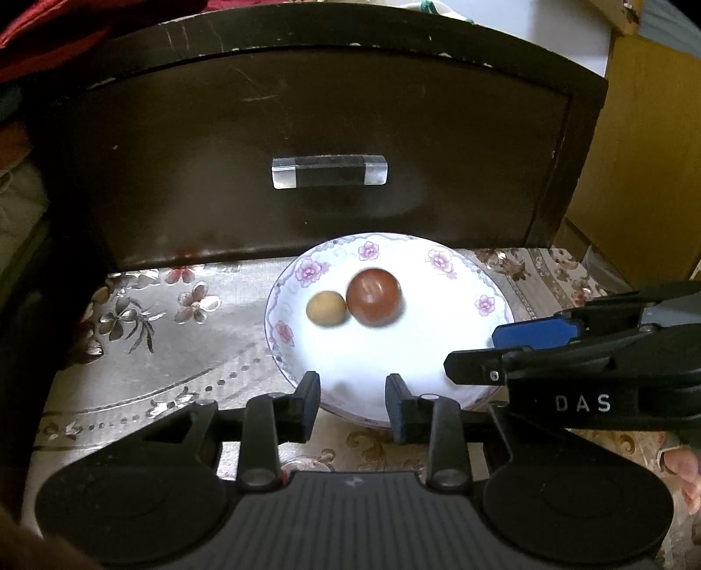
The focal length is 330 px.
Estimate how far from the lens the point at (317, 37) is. I'd estimate 16.8 cm.
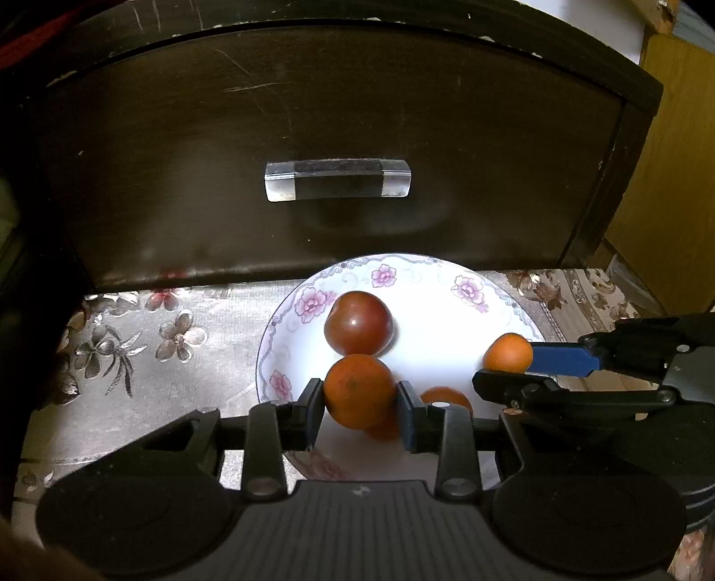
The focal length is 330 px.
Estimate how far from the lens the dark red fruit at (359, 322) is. I'd estimate 19.2 cm.
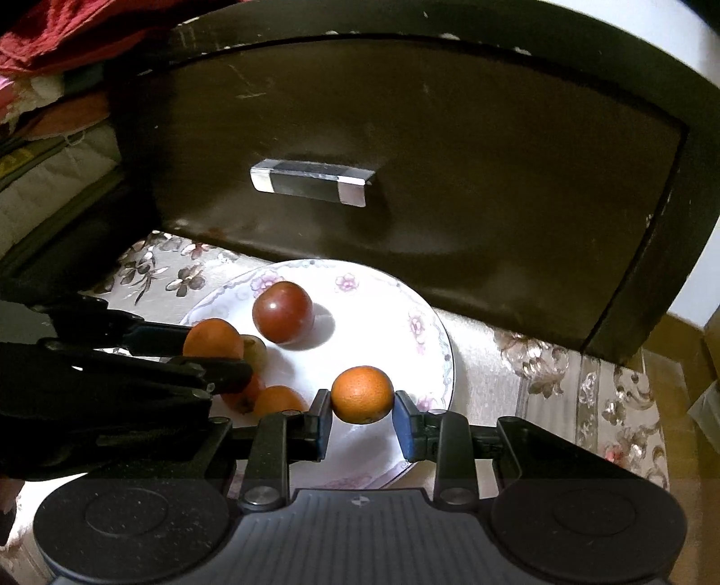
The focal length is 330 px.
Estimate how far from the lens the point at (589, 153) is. I'd estimate 13.4 cm.
